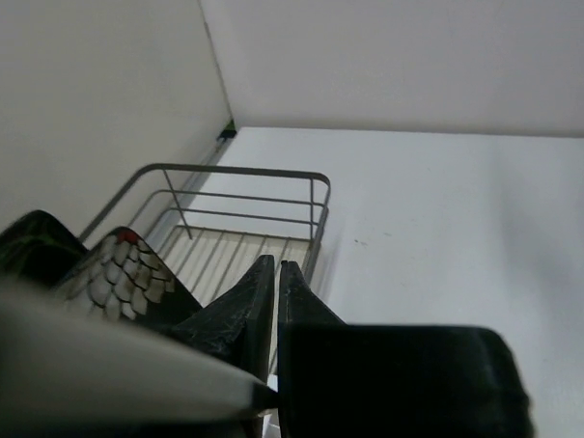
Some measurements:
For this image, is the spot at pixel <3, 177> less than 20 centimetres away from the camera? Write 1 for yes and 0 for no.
0

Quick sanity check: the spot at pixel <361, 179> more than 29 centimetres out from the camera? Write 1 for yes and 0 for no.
1

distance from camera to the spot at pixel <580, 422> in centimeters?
33.7

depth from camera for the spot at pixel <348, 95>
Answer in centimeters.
70.5

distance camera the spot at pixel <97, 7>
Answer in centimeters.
46.5

